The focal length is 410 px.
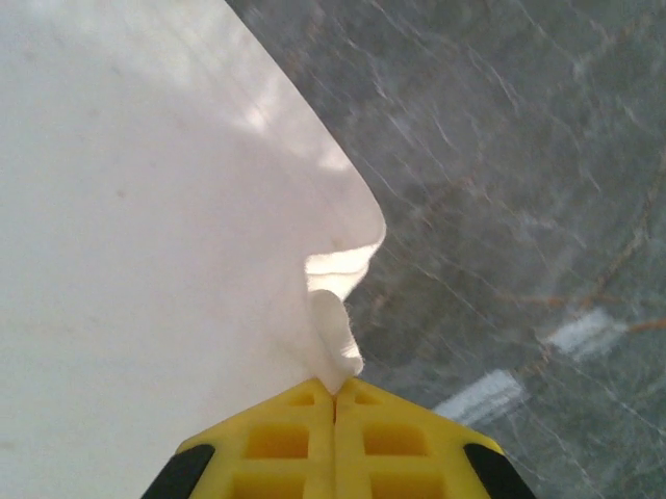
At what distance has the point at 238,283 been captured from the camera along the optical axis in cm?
15.7

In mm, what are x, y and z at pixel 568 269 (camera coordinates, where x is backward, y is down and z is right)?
(-134, 8, 77)

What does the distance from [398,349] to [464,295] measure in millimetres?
31

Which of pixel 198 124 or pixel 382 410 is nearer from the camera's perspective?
pixel 382 410

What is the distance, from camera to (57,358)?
0.178 meters

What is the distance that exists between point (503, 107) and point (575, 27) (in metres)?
0.032

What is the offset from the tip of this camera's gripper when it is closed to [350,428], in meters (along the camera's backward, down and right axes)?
(0.025, -0.005, 0.002)

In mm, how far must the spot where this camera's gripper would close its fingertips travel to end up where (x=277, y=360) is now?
68

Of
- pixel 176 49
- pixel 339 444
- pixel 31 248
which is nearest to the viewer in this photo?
pixel 339 444

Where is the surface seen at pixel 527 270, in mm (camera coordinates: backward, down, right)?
(-137, 8, 64)

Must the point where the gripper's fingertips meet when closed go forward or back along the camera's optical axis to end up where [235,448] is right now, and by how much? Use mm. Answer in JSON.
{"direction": "back", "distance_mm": 30}

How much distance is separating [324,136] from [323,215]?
28mm

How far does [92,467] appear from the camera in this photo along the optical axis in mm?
180

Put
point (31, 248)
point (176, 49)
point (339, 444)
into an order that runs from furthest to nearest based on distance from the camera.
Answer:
point (31, 248) → point (176, 49) → point (339, 444)

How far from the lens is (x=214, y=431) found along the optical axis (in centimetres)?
6.7

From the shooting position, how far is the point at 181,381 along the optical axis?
16.6 cm

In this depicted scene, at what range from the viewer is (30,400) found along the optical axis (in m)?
0.182

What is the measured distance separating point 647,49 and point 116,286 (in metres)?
0.208

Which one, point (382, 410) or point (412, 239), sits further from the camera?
point (412, 239)

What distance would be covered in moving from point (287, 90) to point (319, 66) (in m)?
0.014

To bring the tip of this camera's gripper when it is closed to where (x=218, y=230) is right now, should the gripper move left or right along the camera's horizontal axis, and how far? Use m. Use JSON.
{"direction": "left", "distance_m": 0.046}

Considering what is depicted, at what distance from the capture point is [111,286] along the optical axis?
0.554 ft

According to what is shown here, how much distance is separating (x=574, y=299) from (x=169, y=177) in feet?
0.505

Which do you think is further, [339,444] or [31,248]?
[31,248]

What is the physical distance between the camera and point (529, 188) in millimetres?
134

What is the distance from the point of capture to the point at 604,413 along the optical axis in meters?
0.137

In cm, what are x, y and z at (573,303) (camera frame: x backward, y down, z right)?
(-13.5, 1.9, 7.9)
